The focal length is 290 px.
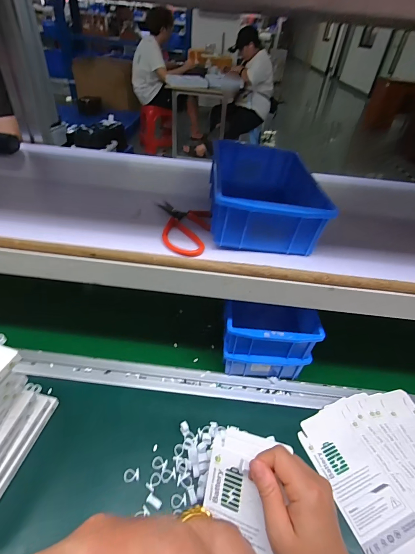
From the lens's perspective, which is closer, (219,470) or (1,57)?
(219,470)

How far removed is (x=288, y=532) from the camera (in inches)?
9.74

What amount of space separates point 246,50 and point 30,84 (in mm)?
2423

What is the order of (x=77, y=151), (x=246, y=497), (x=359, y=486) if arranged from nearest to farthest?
(x=246, y=497)
(x=359, y=486)
(x=77, y=151)

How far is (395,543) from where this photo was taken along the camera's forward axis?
0.33 m

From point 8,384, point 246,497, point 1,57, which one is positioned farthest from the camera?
point 1,57

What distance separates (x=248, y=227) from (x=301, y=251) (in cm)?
7.4

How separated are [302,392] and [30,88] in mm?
696

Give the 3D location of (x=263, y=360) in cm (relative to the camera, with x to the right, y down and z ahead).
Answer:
(8.4, 12.5, 43.8)

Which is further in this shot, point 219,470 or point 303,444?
point 303,444

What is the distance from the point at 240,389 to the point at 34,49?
2.188 feet

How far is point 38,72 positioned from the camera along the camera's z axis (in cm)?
51.7

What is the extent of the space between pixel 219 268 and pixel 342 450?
30.3cm

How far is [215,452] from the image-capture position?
1.078 feet

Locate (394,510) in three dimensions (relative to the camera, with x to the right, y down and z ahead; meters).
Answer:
(0.223, 0.278, 0.348)

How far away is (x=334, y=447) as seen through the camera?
1.303 feet

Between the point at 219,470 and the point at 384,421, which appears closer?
the point at 219,470

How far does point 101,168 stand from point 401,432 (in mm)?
700

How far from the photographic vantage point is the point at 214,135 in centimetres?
264.5

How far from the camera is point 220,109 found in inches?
97.35

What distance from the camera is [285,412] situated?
436mm

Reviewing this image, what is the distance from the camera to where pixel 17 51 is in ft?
1.55

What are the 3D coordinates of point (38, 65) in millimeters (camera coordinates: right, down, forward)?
(-299, -374, 516)
